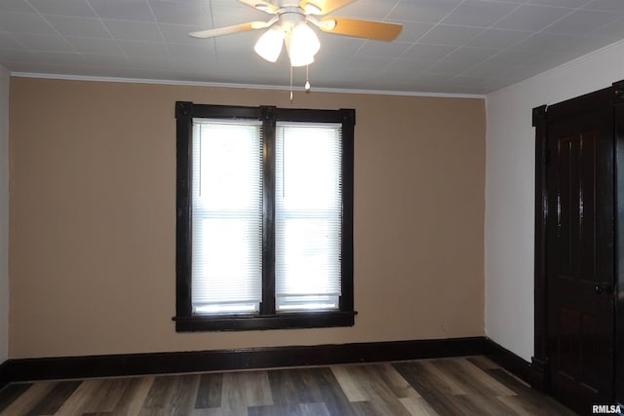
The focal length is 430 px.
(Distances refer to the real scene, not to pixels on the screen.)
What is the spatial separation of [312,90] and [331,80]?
32 cm

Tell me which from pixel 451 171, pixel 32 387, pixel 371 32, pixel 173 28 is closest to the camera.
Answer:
pixel 371 32

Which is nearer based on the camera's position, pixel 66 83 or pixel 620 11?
pixel 620 11

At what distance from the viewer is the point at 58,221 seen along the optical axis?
12.0 ft

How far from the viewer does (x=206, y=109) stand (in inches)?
151

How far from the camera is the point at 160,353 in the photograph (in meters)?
3.78

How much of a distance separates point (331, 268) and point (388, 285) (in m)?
0.58

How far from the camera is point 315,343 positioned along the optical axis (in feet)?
13.1

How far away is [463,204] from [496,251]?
0.54 meters

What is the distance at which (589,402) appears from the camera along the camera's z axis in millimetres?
3000

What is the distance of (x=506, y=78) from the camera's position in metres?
3.67

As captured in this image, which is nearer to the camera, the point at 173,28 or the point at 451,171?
the point at 173,28

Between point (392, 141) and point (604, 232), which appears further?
point (392, 141)

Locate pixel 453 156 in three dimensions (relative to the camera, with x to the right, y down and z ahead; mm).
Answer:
(1386, -505, 4238)

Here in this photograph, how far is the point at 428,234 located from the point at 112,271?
2.90 meters

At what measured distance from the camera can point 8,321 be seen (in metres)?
3.59

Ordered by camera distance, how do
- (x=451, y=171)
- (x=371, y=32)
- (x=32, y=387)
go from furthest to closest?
(x=451, y=171), (x=32, y=387), (x=371, y=32)

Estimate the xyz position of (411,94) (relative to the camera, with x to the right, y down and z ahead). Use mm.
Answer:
(958, -1094, 4160)

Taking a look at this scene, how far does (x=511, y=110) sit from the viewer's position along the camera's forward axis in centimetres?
388

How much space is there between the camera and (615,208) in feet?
9.16

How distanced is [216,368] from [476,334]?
2.51 m

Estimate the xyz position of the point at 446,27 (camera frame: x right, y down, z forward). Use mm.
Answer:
(808, -1086, 2613)

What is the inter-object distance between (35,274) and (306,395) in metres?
2.46
